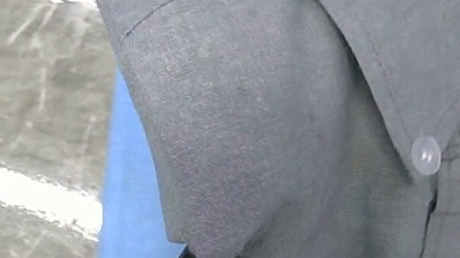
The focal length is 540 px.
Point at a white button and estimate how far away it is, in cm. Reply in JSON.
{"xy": [426, 149], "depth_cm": 16.5}
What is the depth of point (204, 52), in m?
0.126
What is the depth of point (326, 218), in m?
0.162
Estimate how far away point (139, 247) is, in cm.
26.6
